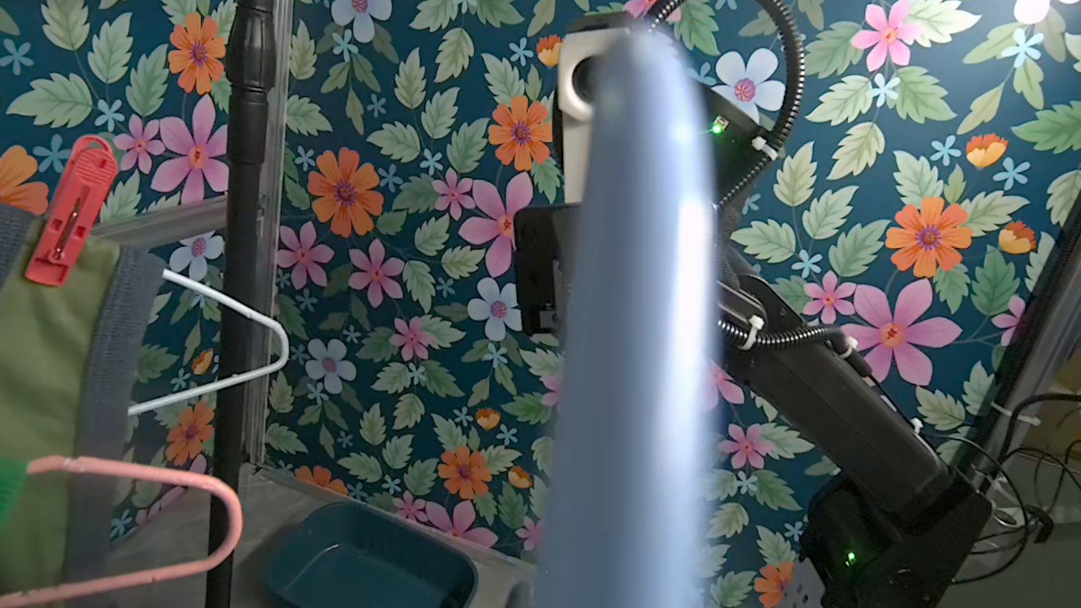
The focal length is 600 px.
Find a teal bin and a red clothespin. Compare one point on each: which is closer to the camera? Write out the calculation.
Teal bin: pixel (372, 589), depth ≈ 79.2 cm
Red clothespin: pixel (92, 166), depth ≈ 22.7 cm
Compare the depths: 22.7 < 79.2
Closer: red clothespin
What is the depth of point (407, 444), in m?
0.97
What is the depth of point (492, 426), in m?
0.92
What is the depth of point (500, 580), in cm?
87.2
